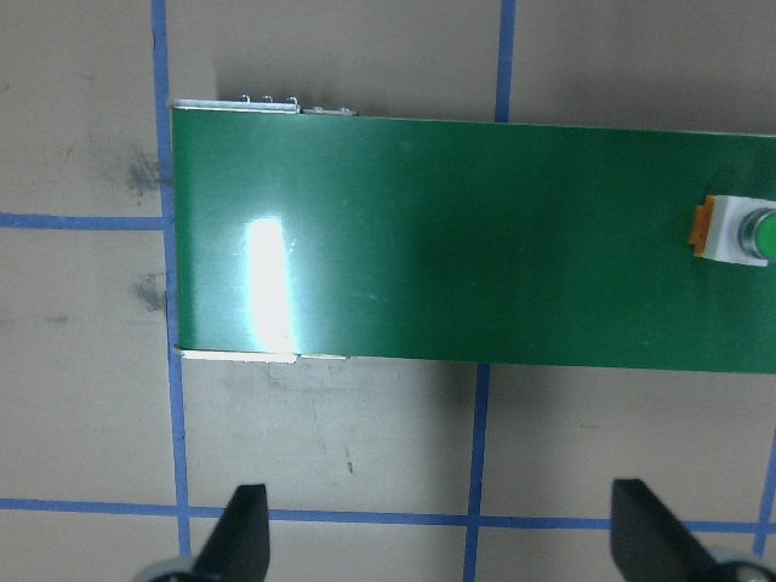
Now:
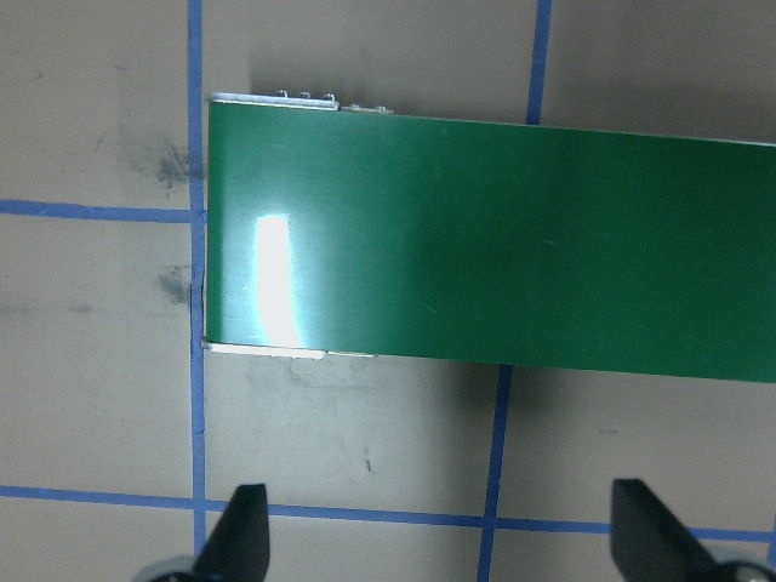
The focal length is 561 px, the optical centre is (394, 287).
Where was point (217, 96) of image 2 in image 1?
[179, 103]
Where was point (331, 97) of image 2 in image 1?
[294, 100]
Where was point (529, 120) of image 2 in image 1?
[498, 118]
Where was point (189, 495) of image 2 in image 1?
[172, 502]
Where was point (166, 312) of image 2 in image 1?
[142, 320]
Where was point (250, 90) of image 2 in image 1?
[216, 95]
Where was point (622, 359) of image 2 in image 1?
[596, 354]
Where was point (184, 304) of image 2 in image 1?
[160, 312]
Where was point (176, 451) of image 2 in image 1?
[158, 459]
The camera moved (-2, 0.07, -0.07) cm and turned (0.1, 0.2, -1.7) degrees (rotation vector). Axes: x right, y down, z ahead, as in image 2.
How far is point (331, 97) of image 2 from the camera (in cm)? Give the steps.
In image 1: (294, 100)
Lens distortion: small
With the camera's turn undone = (294, 100) rotated by (-0.1, -0.2, 1.7) degrees = (298, 98)
Disparity in x = 298 - 331 = -33 px
Pixels from centre = 298 - 394 = -96 px
Depth = (focal length * move right - pixels from centre * move ahead) / disparity = (561 * (-2) - (-96) * (-0.07)) / (-33) = (-1122 - 6.72) / (-33) = -1128.72 / (-33) = 34.2 cm
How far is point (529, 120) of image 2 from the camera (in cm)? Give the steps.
In image 1: (498, 118)
Lens distortion: small
With the camera's turn undone = (498, 118) rotated by (-0.1, -0.2, 1.7) degrees = (501, 122)
Disparity in x = 501 - 529 = -28 px
Pixels from centre = 501 - 394 = 107 px
Depth = (focal length * move right - pixels from centre * move ahead) / disparity = (561 * (-2) - 107 * (-0.07)) / (-28) = (-1122 - (-7.49)) / (-28) = -1114.51 / (-28) = 39.8 cm
